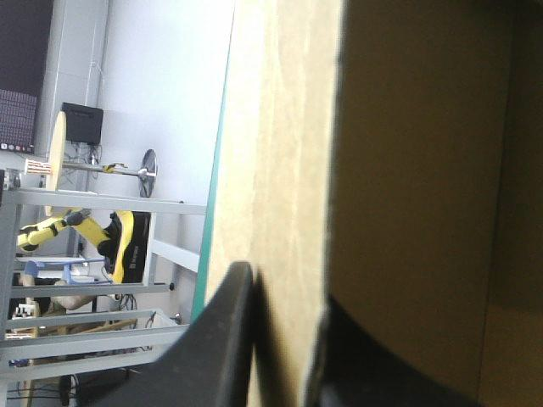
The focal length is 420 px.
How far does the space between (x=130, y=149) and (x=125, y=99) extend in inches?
24.08

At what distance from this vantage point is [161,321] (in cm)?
257.7

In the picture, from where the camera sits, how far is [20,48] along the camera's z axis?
13.953 feet

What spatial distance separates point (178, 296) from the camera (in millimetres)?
2704

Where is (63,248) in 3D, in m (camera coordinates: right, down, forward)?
(-2.077, 0.664, 4.291)

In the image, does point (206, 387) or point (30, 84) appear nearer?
point (206, 387)

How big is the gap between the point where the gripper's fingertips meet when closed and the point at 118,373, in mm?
2639

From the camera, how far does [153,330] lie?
1997 mm

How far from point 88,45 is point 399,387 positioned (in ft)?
17.20

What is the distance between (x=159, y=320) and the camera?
105.02 inches

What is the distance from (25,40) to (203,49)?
2515mm

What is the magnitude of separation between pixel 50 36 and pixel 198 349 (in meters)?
5.14

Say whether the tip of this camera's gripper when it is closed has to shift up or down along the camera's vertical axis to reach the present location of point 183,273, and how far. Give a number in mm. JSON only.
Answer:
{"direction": "down", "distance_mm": 549}

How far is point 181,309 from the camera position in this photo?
265.6 centimetres

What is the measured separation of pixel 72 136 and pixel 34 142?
40.2cm

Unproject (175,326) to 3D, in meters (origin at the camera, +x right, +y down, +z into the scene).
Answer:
(-0.461, 0.718, 2.094)

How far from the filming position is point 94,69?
185.68 inches

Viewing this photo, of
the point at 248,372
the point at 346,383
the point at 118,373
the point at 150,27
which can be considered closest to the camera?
the point at 346,383

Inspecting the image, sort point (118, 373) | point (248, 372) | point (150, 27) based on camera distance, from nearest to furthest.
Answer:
point (248, 372) < point (118, 373) < point (150, 27)

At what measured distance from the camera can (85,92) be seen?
4.68 meters

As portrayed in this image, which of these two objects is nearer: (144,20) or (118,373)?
(118,373)

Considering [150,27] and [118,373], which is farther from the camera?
[150,27]

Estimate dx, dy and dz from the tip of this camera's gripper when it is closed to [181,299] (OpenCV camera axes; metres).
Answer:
(-0.554, 0.714, 2.555)

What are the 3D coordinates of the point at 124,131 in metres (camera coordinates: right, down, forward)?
(-1.384, -0.491, 4.057)

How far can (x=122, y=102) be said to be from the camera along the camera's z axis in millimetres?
4219

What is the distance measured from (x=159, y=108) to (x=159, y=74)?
0.31 m

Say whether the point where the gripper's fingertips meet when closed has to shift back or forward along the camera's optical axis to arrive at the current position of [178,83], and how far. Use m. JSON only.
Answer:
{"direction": "forward", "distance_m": 3.016}
